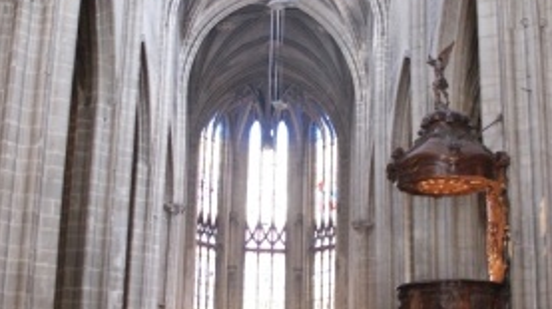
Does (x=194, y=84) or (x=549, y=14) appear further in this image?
(x=194, y=84)

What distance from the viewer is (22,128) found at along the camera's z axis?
12419 millimetres

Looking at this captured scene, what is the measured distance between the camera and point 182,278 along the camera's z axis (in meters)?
38.6

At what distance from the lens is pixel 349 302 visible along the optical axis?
3708cm

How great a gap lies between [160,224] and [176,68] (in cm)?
523

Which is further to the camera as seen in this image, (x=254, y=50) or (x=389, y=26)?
(x=254, y=50)

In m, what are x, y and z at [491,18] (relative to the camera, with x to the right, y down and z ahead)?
(3.02, -1.90, 13.57)

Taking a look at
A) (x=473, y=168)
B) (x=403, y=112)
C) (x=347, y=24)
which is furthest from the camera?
(x=347, y=24)

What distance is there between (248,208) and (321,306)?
5.37m

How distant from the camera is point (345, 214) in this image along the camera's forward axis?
127ft

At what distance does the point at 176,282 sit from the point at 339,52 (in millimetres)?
10299

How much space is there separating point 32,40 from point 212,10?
64.7 ft

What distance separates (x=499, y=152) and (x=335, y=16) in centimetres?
2051

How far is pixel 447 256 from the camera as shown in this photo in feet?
57.5

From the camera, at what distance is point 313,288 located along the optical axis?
134 ft

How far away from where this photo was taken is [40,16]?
42.7 ft

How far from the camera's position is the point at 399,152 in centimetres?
1329

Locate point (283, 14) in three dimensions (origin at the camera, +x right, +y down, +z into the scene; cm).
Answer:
(29, -507, 3536)

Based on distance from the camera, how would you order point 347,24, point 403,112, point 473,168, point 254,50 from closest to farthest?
point 473,168, point 403,112, point 347,24, point 254,50

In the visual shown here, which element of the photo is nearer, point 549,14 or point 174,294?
point 549,14

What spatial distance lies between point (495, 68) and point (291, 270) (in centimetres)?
2879

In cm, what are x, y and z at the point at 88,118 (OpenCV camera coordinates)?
(-346, -67, 1815)

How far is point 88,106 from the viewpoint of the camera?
1814 cm
